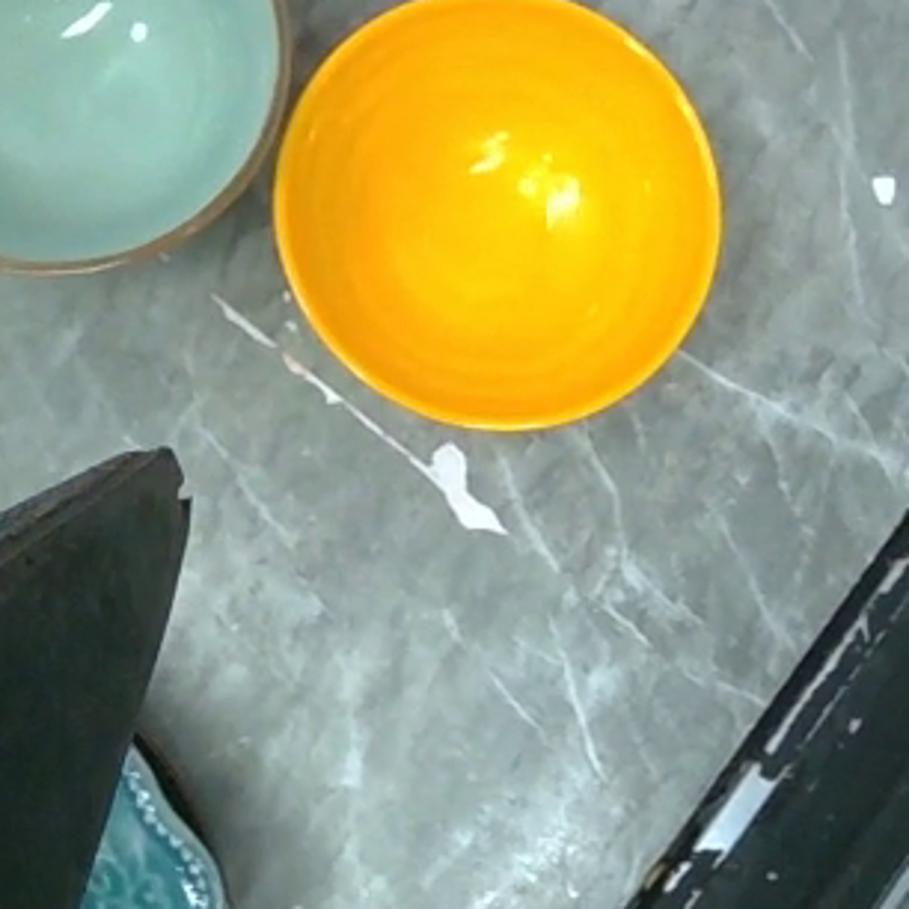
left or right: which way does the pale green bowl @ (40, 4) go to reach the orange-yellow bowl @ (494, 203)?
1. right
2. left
1. right
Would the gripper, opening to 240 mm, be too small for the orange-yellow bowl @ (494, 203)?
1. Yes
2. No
2. No
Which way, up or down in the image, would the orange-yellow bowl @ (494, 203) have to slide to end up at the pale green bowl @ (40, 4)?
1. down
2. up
2. up
